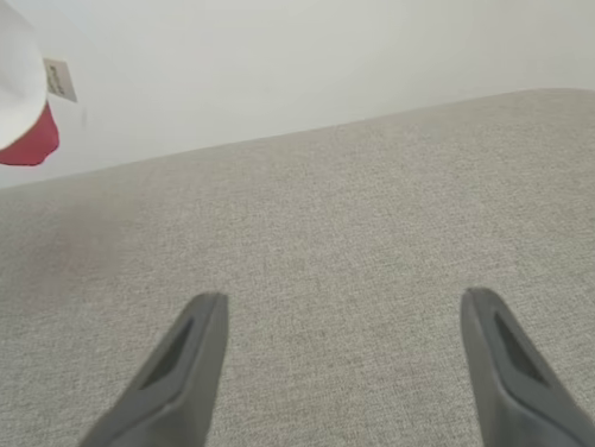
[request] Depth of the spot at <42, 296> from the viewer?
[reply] approx. 0.302 m
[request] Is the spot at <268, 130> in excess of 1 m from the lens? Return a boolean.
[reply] false
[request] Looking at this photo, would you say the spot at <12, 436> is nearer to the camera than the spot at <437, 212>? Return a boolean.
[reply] true
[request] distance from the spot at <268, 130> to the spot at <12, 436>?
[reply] approx. 0.460 m
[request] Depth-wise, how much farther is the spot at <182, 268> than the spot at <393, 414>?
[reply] approx. 0.099 m
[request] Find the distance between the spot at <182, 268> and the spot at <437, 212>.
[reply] approx. 0.138 m
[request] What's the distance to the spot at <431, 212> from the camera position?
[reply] approx. 0.314 m
